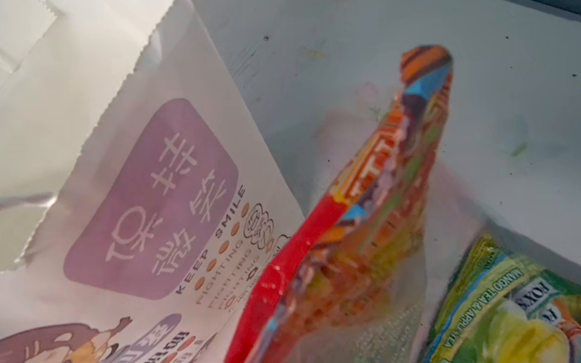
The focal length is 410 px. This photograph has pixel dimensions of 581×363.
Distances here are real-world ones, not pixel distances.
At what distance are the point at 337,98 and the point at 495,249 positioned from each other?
17.6 cm

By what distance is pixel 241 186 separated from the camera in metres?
0.20

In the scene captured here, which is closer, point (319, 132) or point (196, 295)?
point (196, 295)

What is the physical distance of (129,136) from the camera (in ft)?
0.40

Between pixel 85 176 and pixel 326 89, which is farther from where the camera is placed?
pixel 326 89

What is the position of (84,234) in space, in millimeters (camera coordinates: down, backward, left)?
(16, -122, 66)

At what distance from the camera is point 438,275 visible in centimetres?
34.6

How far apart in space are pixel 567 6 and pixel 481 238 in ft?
0.74

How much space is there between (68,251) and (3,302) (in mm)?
22

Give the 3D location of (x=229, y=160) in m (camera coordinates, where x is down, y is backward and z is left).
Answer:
(-0.009, -0.184, 0.029)

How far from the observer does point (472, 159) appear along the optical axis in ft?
1.22

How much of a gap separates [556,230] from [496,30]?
0.558 ft

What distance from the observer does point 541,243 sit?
34.3 centimetres

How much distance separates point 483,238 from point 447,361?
0.09 meters

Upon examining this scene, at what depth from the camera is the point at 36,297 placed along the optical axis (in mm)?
116

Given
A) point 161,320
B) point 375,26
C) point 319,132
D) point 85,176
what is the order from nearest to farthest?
point 85,176 → point 161,320 → point 319,132 → point 375,26

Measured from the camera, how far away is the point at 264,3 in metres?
0.47

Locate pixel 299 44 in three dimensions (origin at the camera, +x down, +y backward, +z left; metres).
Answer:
(-0.136, -0.442, -0.006)

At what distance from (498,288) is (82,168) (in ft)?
0.94

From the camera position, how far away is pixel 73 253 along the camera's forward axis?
4.78 inches

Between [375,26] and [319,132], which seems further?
[375,26]

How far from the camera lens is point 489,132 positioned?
0.38 meters

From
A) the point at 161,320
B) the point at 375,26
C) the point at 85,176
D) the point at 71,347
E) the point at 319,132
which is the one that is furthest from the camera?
the point at 375,26
